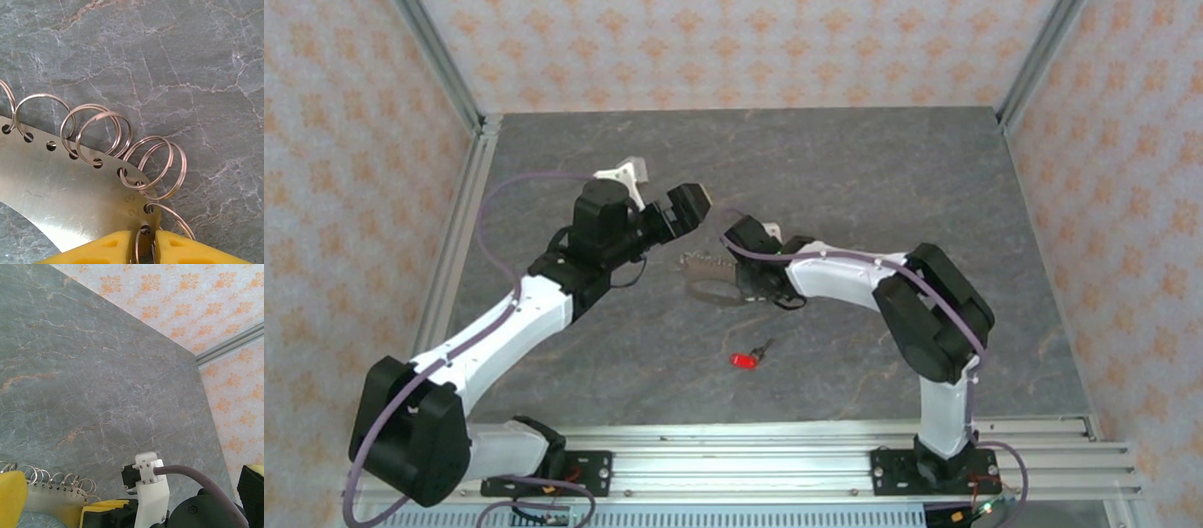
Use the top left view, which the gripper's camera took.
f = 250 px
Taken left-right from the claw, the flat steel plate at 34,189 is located 4.6 cm left.
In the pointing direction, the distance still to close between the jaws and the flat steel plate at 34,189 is 1.5 cm.
